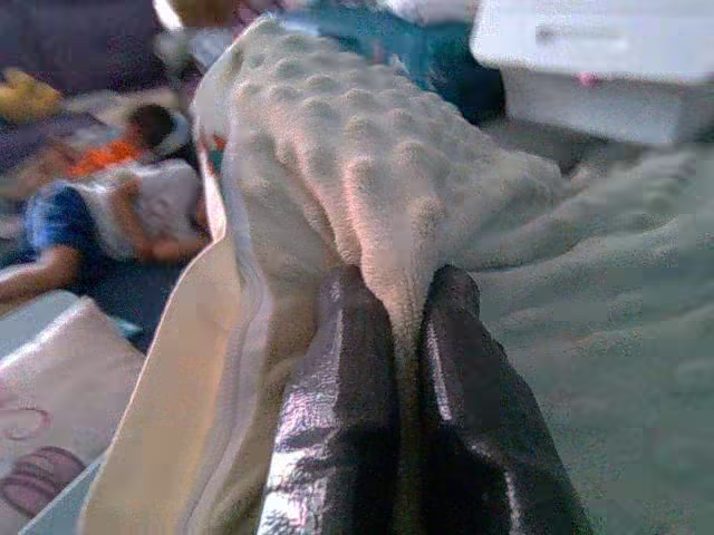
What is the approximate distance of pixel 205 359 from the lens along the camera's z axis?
0.358 ft

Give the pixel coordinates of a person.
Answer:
(106,217)

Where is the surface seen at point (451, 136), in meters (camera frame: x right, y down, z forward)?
(0.028, -0.042, 0.142)

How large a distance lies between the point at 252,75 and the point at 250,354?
0.095 m

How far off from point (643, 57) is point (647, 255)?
0.604 m

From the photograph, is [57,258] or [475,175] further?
[57,258]

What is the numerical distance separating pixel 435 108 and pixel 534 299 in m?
0.078

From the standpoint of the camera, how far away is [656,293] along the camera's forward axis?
0.112m

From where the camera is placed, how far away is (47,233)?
928 millimetres

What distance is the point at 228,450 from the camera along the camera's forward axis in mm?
84

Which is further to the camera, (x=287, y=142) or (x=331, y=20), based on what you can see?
(x=331, y=20)

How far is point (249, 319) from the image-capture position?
103mm

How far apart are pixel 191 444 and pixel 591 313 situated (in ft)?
0.315

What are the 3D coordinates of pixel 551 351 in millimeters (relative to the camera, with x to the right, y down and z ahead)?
(43, 18, 102)

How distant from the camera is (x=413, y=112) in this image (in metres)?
0.134

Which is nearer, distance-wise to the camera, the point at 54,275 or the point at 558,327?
the point at 558,327

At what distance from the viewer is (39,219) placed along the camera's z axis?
3.115 feet

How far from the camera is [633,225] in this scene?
0.445 feet
